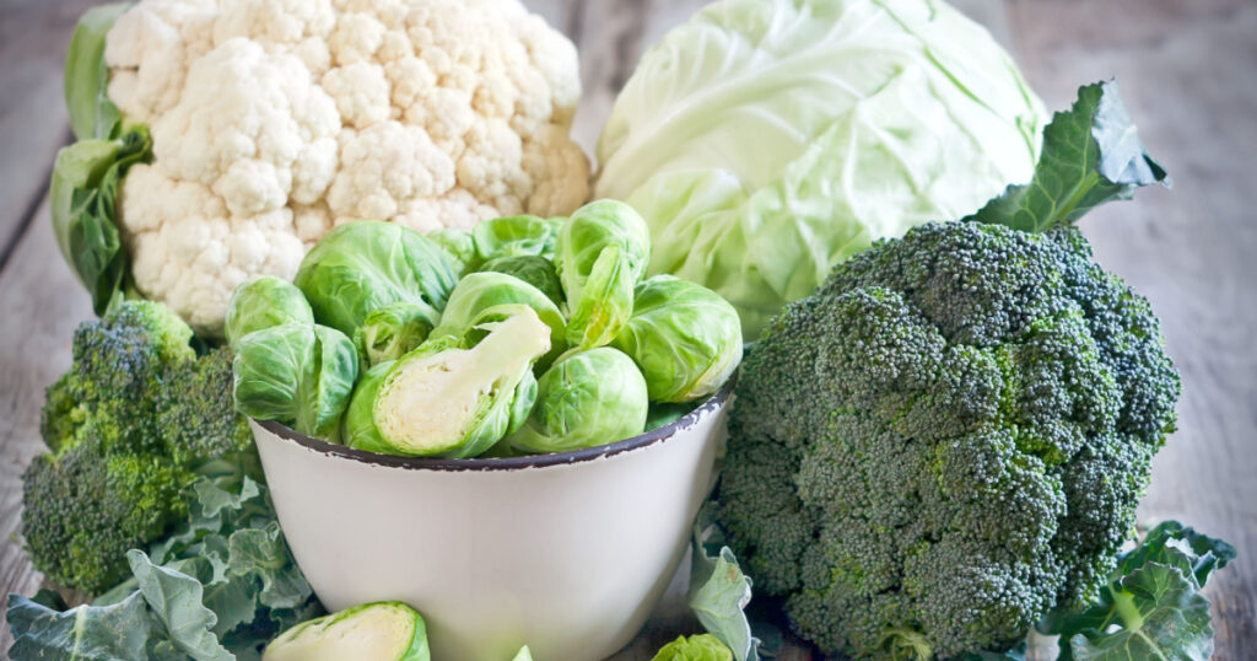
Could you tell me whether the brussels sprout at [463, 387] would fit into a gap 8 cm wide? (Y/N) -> Y
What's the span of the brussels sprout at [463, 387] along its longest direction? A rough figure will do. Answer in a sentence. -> I'd put the brussels sprout at [463, 387] at 5 cm.
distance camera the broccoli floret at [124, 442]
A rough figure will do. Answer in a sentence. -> The camera is 54 cm from the broccoli floret at [124, 442].
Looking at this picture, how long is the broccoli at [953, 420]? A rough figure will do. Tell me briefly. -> Around 17 cm, longest side.
